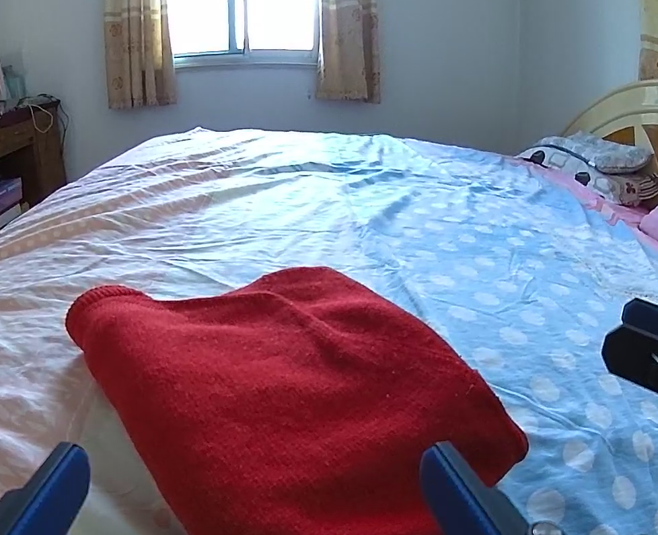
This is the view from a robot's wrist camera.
Out of the spot at pixel (79, 264) and the spot at pixel (292, 396), which one is the farther away?
spot at pixel (79, 264)
Of the spot at pixel (100, 277) and the spot at pixel (173, 325), which sits deeper in the scene?
spot at pixel (100, 277)
Tell me the distance from the viewpoint to the spot at pixel (487, 359). Measure in inches. Leave out the unit.
13.1
What's the depth of the spot at pixel (523, 169) in this frame? Measure in inches. Leave out the unit.
53.9
Looking at this photo, what's the depth of the spot at pixel (543, 351)? Measure in inches. Leave out the unit.
13.9
Could you tell me how far apart the spot at pixel (523, 169) and the spot at pixel (543, 351) really are? Measure in inches. Leave out the unit.
48.1
What is the Euclidean distance between the spot at pixel (487, 359) and the spot at pixel (292, 396)? Measure in inches. Leave out the unit.
7.9
